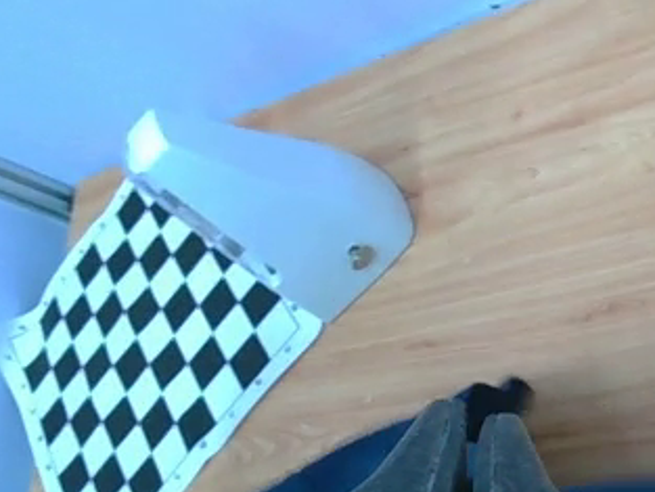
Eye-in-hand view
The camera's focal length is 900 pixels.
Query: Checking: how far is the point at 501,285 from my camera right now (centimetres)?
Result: 61.6 centimeters or so.
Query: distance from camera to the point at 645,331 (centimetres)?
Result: Estimated at 52.9 centimeters.
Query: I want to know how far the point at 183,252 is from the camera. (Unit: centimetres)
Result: I'd say 87.5 centimeters.
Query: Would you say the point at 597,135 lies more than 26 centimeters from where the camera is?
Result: Yes
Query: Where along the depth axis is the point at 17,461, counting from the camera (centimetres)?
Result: I'd estimate 97.9 centimeters.
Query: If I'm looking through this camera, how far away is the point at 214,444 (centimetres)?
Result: Roughly 76.2 centimeters from the viewpoint.
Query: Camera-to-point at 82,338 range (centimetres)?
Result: It's roughly 94.0 centimeters from the lens.
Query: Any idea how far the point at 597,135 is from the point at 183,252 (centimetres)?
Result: roughly 42.4 centimeters
